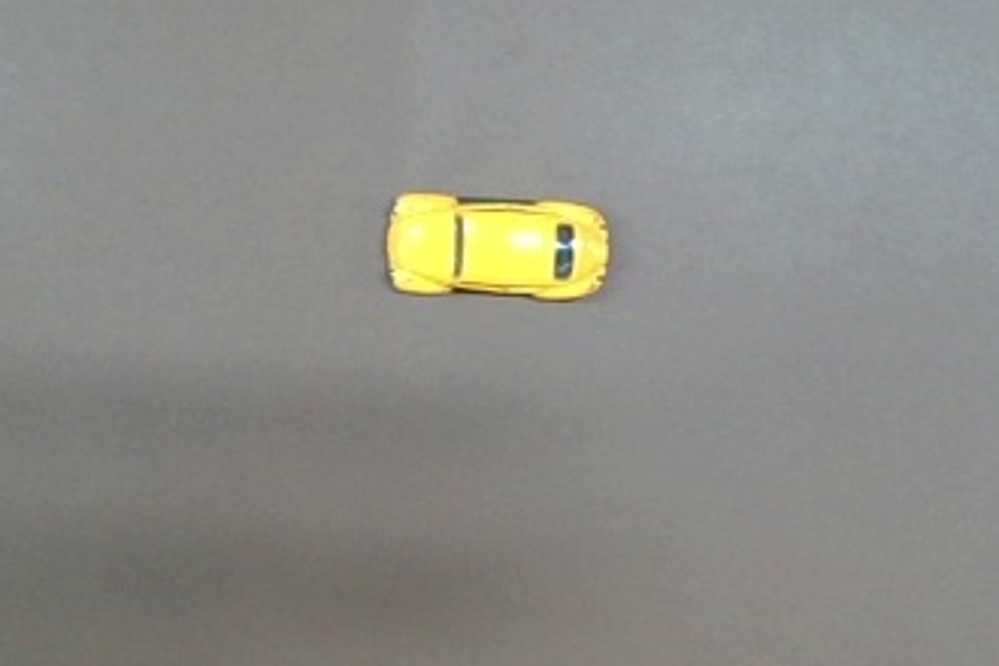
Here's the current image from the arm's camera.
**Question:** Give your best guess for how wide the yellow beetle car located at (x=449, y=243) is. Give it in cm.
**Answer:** 4.1

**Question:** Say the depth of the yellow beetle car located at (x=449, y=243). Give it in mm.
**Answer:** 536

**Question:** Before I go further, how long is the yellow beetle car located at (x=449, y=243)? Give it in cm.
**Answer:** 10.1

